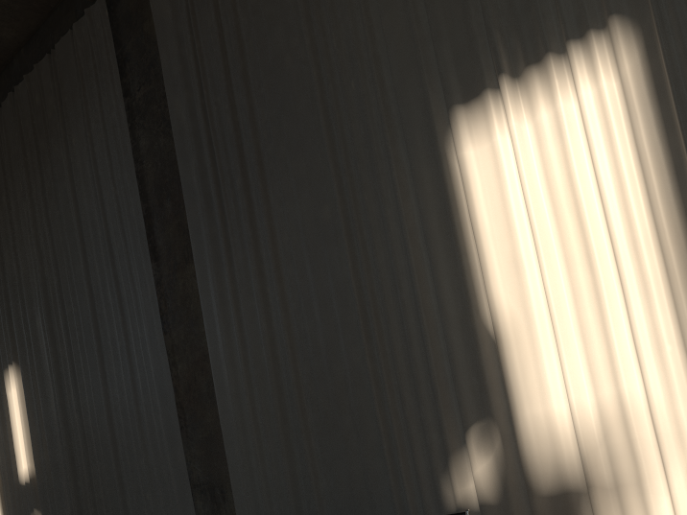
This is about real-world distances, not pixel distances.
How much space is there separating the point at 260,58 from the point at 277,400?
3.87 m

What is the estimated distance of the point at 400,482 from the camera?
27.0 feet

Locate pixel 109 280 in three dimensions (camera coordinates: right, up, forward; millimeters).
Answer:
(-3333, -332, 12164)

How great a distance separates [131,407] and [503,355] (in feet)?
20.2

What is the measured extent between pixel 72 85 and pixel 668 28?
29.9 ft

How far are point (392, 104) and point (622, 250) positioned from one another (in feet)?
9.69

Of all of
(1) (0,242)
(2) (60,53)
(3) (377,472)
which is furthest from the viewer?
(1) (0,242)

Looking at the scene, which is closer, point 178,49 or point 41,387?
point 178,49

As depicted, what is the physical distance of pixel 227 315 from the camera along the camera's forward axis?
1033cm

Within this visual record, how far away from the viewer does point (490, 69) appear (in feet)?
26.0

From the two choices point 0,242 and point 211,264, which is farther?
point 0,242

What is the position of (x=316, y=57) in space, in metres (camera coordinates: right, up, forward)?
(-0.29, 2.08, 9.49)

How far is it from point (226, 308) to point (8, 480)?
6.58 meters

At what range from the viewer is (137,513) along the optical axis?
11.4 meters

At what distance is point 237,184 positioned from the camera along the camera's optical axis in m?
10.2

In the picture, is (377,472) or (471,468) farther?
(377,472)

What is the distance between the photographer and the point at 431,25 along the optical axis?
27.5ft

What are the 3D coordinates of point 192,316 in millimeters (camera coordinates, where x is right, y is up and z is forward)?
(-1973, -772, 11049)

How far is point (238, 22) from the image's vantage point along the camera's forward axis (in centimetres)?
1048

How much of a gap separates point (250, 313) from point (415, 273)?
254 centimetres

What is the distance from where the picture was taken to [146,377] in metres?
11.4

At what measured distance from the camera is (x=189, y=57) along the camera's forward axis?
11.1 metres

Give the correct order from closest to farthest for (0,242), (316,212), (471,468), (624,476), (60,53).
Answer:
(624,476)
(471,468)
(316,212)
(60,53)
(0,242)
